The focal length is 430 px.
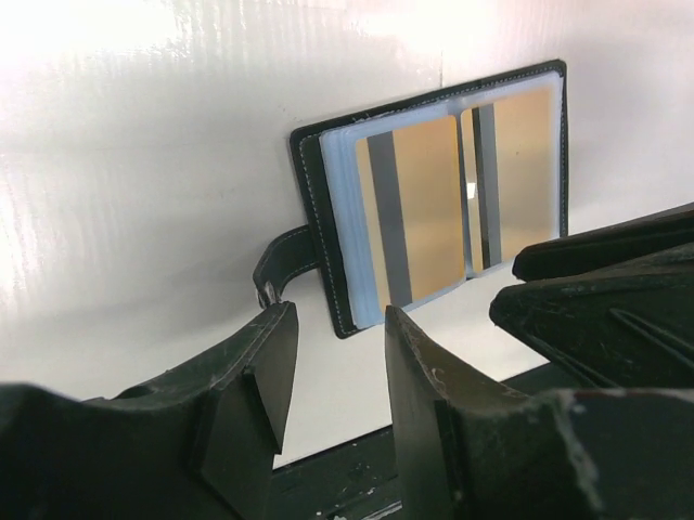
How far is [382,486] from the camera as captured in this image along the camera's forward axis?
266mm

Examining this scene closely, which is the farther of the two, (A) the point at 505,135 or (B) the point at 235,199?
(A) the point at 505,135

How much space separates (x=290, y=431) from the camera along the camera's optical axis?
0.22 m

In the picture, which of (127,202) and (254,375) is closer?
(254,375)

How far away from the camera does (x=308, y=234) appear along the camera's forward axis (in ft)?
0.60

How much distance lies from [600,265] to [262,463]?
139mm

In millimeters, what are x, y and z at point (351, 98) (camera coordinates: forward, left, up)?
(175, -3, 67)

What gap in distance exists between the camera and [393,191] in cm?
18.4

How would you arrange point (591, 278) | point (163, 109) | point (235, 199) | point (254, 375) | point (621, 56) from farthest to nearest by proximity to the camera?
point (621, 56) > point (235, 199) > point (163, 109) > point (591, 278) > point (254, 375)

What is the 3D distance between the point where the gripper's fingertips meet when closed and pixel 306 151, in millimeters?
63

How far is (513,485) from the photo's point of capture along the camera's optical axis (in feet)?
0.12

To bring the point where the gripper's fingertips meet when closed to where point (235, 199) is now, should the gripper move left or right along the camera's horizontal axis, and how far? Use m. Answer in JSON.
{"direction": "left", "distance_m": 0.039}

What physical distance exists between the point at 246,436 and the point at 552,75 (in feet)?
0.70

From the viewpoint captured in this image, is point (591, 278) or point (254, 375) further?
point (591, 278)

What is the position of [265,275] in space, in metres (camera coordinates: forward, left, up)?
(0.167, 0.032, -0.006)

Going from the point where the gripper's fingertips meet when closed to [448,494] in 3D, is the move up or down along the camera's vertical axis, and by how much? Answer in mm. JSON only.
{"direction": "down", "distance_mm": 17}

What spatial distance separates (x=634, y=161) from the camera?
0.27 meters

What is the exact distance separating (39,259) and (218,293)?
62mm

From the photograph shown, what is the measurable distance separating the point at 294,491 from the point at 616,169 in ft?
0.90

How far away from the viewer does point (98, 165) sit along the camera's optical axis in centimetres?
14.3

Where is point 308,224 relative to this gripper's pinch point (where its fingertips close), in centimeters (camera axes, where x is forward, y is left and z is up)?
(3.4, 1.2, 3.2)

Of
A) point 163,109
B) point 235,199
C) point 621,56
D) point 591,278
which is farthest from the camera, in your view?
point 621,56

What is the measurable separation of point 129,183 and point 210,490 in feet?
0.38

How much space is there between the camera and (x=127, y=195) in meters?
0.15

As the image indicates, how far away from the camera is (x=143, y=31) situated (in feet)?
0.45

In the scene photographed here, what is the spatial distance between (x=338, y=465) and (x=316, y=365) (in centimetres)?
7.3

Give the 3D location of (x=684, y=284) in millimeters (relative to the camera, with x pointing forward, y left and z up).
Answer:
(105, -86, -6)
